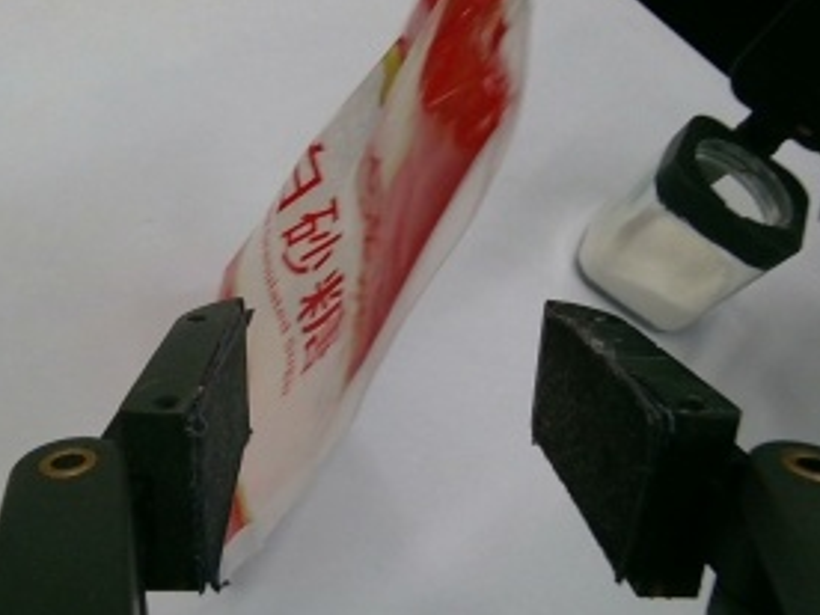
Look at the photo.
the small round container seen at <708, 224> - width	2.7 inches.
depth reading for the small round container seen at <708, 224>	11.8 inches.
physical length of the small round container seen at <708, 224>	4.0 inches.
